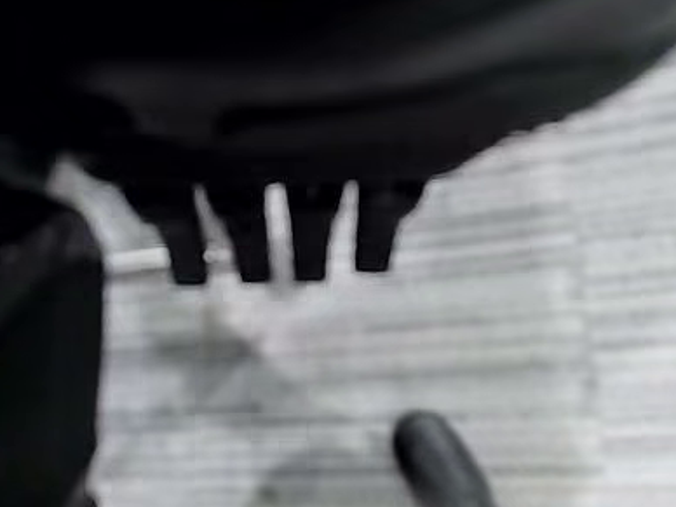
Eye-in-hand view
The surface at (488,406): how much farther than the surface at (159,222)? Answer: About 16.5 in further away.
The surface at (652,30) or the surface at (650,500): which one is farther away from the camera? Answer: The surface at (650,500) is further away.
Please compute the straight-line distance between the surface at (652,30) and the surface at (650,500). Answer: Close to 21.5 in.
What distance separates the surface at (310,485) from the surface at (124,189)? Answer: ~21.1 in
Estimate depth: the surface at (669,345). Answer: 19.6 in from the camera.
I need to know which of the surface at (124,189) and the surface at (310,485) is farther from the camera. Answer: The surface at (310,485) is further.
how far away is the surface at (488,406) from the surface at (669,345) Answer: approx 6.6 in
